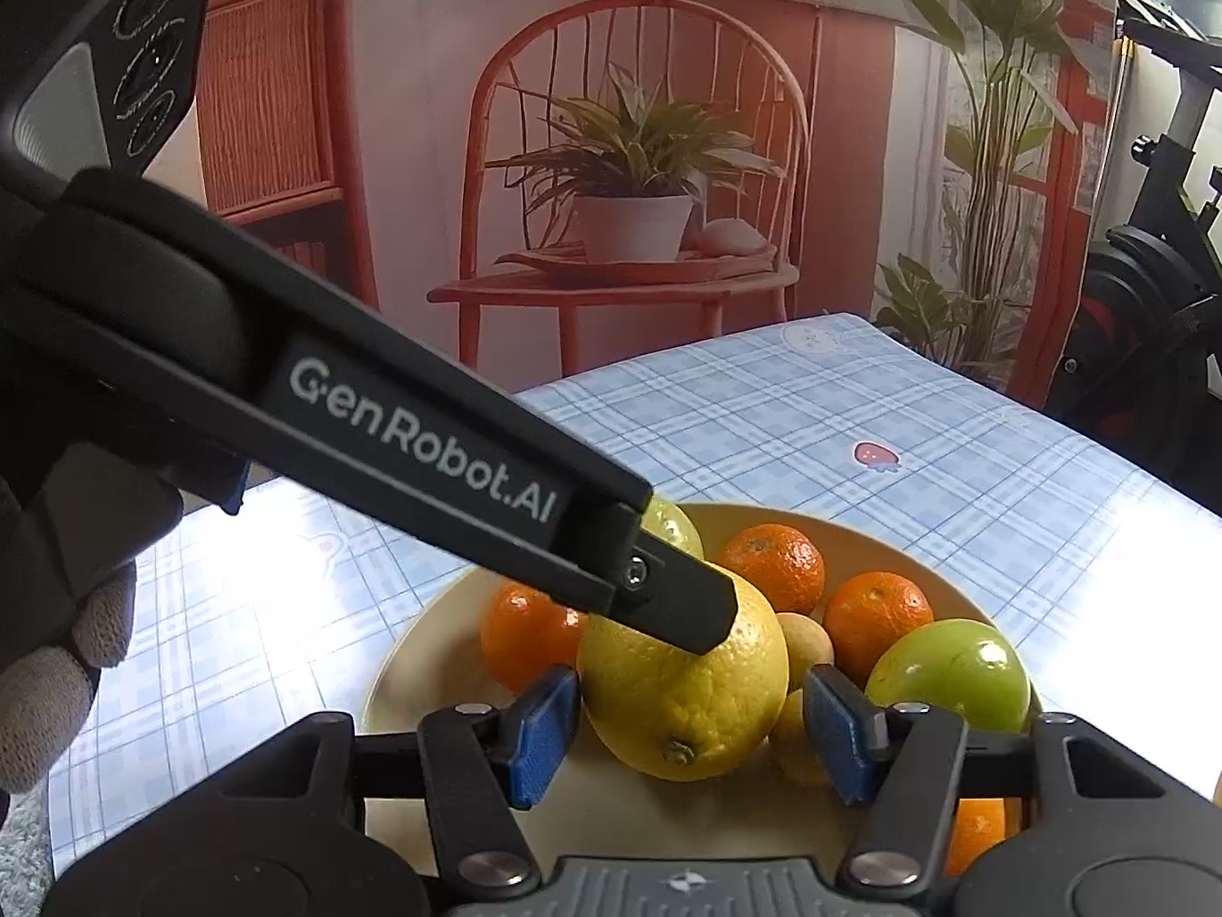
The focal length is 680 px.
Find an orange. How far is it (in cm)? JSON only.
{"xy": [779, 558], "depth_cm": 19.9}
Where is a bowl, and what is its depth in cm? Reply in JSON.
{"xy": [600, 808], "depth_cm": 15.8}
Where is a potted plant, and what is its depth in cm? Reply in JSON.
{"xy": [630, 161], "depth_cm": 66.4}
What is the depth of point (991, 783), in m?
0.080
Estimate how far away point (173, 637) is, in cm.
20.0
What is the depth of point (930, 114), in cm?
68.7
